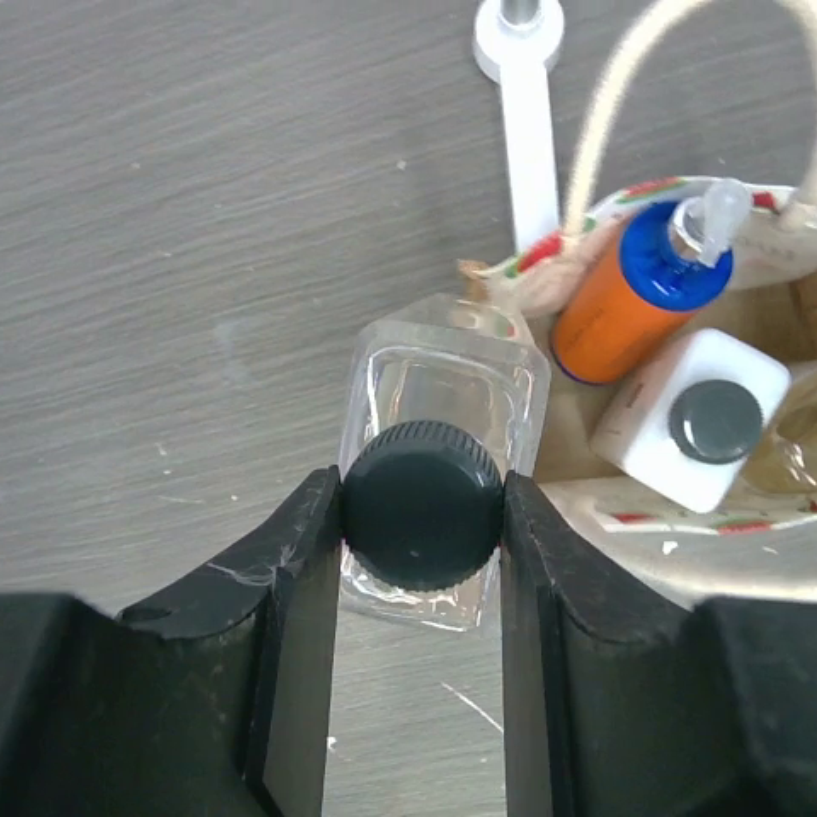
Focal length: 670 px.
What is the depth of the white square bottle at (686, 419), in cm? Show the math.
True size ≈ 7.4 cm
Opposite edges: (646, 484), (737, 338)
Apparent size = sqrt((737 - 646)^2 + (484 - 338)^2) = 172 px
Distance = focal length * true size / apparent size = 670 * 7.4 / 172 = 28.8 cm
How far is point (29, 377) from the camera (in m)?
0.51
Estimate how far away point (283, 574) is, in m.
0.09
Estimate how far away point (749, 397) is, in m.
0.27
